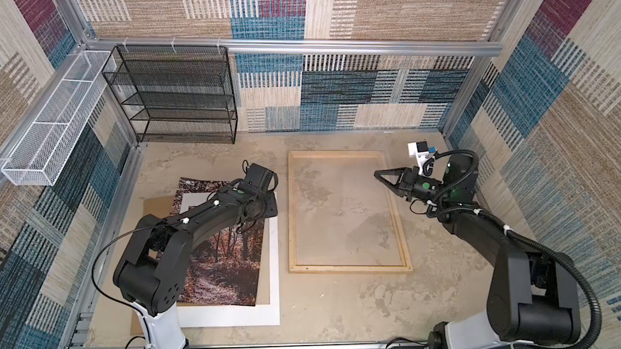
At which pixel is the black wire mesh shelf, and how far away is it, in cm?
(171, 94), 112.7 cm
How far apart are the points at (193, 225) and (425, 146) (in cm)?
59.5
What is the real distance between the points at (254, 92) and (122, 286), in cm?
79.5
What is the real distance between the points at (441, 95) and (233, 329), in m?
1.019
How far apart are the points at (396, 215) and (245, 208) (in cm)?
53.1
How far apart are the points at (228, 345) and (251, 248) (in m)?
0.250
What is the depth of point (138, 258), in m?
0.497
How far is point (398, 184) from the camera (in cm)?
79.2
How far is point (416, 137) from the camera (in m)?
1.277
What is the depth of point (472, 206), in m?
0.683
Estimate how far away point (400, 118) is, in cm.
124.0
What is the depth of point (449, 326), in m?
0.659
